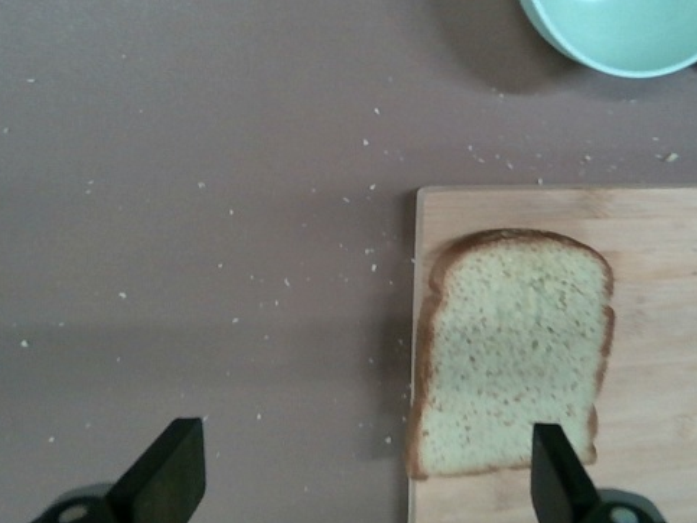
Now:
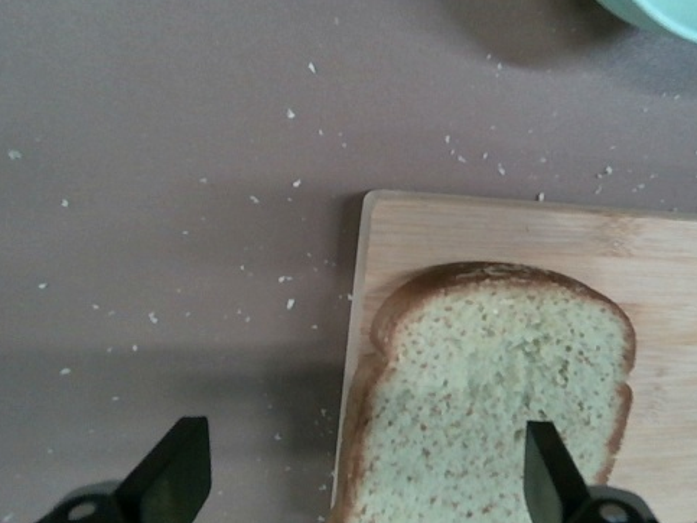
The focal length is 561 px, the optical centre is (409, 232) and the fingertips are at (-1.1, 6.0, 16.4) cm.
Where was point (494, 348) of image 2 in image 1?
[512, 286]
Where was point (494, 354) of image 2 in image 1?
[512, 290]
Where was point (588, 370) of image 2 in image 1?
[579, 297]
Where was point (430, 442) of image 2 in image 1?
[474, 351]
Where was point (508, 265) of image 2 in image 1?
[517, 229]
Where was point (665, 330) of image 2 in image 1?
[640, 269]
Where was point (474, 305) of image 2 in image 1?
[495, 257]
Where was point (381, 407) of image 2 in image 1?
[440, 328]
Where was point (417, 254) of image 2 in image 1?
[456, 227]
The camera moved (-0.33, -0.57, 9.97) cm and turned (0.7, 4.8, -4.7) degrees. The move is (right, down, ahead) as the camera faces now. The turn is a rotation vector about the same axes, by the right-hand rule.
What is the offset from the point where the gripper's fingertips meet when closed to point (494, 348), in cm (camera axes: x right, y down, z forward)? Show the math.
Same point in image 1: (512, 286)
Lens distortion: small
With the camera's turn undone = (512, 286) rotated by (-0.7, -4.8, 4.7) degrees = (459, 299)
Parallax in y = 299 - 348 = -49 px
Pixels from centre = 299 - 232 = 67 px
Depth = (focal length × move down - pixels from centre × move ahead) / parallax = (561 × (-0.57) - 67 × 9.97) / (-49) = (-319.77 - 667.99) / (-49) = -987.76 / (-49) = 20.2 cm
Right of the camera = (x - centre x) × depth / focal length = (494 - 409) × 20.2 / 561 = 3.1 cm
Down from the camera = (y - centre y) × depth / focal length = (348 - 232) × 20.2 / 561 = 4.2 cm
Offset = (right, down, depth) - fingertips = (3.1, 4.2, 20.2) - (-1.1, 6.0, 16.4) = (4.2, -1.8, 3.8) cm
Between the fingers? no
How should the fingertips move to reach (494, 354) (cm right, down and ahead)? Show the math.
Same point in image 1: (512, 290)
Lens distortion: small
With the camera's turn undone = (512, 290) rotated by (-0.7, -4.8, 4.7) degrees = (459, 302)
Parallax in y = 302 - 354 = -52 px
Pixels from centre = 302 - 232 = 70 px
Depth = (focal length × move down - pixels from centre × move ahead) / parallax = (561 × (-0.57) - 70 × 9.97) / (-52) = (-319.77 - 697.9) / (-52) = -1017.67 / (-52) = 19.6 cm
Right of the camera = (x - centre x) × depth / focal length = (494 - 409) × 19.6 / 561 = 3.0 cm
Down from the camera = (y - centre y) × depth / focal length = (354 - 232) × 19.6 / 561 = 4.3 cm
Offset = (right, down, depth) - fingertips = (3.0, 4.3, 19.6) - (-1.1, 6.0, 16.4) = (4.1, -1.7, 3.2) cm
Between the fingers? no
